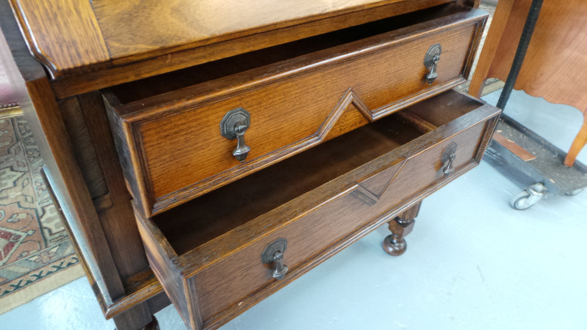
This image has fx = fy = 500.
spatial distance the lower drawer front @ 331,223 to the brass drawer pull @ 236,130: 0.281 metres
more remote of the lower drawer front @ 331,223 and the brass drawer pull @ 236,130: the lower drawer front
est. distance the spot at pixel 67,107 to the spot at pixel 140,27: 0.148 metres
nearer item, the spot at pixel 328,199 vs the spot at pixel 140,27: the spot at pixel 140,27
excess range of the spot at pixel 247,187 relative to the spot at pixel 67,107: 0.344 metres
